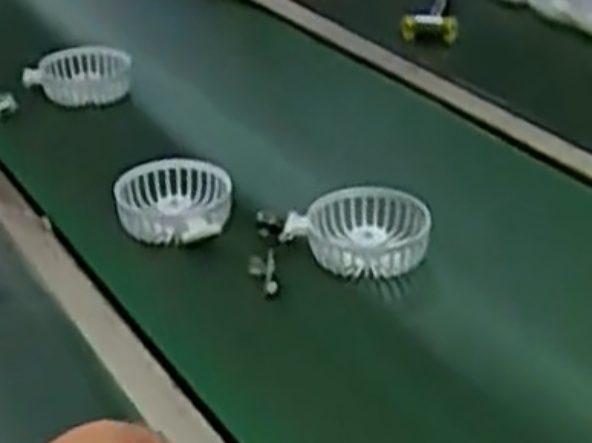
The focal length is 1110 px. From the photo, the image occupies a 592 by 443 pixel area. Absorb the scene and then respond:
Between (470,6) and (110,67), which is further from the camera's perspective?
(470,6)

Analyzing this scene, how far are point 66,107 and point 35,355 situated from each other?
1.452ft

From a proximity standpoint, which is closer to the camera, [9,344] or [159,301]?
[9,344]

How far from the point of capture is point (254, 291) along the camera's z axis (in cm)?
88.3

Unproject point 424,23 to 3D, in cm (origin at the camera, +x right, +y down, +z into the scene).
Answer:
(15.0, -23.1, 127.9)

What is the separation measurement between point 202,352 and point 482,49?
67.8 cm

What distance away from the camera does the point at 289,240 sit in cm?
85.7

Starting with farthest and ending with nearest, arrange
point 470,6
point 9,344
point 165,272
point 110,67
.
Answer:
point 470,6 → point 110,67 → point 165,272 → point 9,344

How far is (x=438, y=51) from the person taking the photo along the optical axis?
1.317 m

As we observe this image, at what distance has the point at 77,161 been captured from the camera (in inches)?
46.25

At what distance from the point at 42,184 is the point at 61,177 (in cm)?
2.3

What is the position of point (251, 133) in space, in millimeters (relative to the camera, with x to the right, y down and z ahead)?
(-48, -96, 1201)

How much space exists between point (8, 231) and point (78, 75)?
0.326m

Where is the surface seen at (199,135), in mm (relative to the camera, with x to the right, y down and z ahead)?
(-104, -93, 1190)

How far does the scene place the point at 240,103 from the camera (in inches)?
47.31

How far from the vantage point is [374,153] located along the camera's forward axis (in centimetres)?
122.1

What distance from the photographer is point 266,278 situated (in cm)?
80.1

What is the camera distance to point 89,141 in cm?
116.3

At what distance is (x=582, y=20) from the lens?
1319mm

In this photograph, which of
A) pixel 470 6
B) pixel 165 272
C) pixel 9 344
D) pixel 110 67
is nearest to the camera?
pixel 9 344

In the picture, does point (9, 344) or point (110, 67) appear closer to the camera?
point (9, 344)

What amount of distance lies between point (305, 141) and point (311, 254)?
38.2cm

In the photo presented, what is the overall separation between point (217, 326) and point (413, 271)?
164 mm
